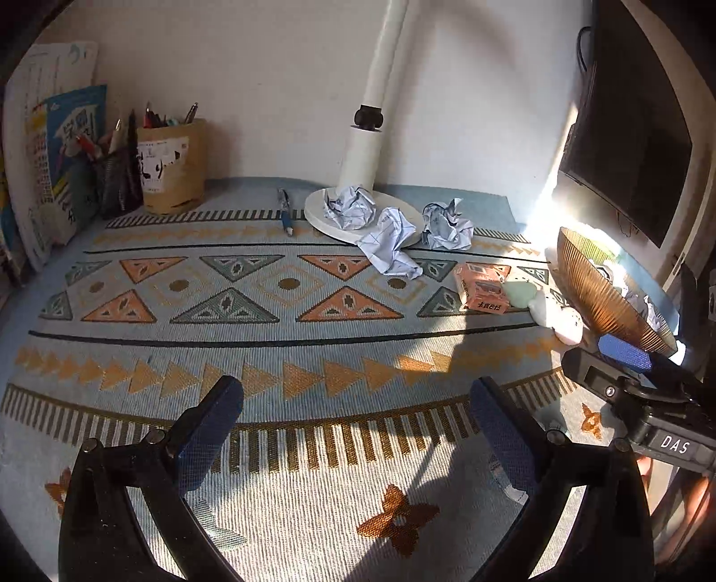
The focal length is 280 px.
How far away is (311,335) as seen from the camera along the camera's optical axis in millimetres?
194

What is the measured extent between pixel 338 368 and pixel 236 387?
0.09m

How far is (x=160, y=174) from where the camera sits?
0.813 ft

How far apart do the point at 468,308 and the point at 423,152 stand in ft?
0.95

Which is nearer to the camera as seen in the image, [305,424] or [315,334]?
[305,424]

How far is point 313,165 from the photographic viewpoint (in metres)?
0.38

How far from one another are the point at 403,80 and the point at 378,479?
1.519ft

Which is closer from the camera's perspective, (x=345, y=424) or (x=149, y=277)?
(x=345, y=424)

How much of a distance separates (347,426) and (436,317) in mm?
129

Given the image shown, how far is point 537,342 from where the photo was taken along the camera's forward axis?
23.1 centimetres

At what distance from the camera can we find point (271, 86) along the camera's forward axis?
0.935 ft

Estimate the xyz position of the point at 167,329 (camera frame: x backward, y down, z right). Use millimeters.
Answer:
(-169, 22, -139)

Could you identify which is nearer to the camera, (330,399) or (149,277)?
(330,399)

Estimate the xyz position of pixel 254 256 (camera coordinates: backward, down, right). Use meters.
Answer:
(-0.253, -0.041, -0.097)

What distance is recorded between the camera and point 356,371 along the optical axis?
0.18 meters

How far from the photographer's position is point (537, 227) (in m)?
0.54

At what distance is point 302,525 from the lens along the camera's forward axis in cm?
9.9

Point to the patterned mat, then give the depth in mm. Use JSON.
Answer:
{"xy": [286, 321], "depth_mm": 200}
